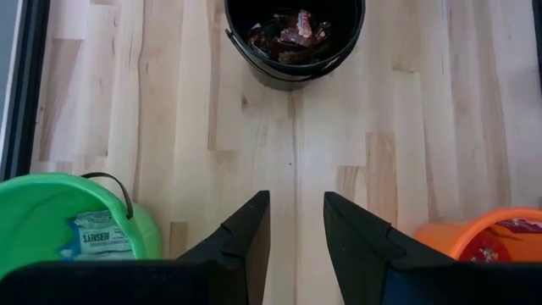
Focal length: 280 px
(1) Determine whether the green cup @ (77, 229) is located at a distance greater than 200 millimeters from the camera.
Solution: Yes.
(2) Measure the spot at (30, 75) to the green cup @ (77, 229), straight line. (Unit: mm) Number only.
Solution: 214
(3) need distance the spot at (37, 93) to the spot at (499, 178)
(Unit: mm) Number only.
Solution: 653
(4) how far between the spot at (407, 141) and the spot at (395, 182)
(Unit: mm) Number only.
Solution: 61
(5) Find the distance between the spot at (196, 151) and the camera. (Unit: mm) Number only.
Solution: 371
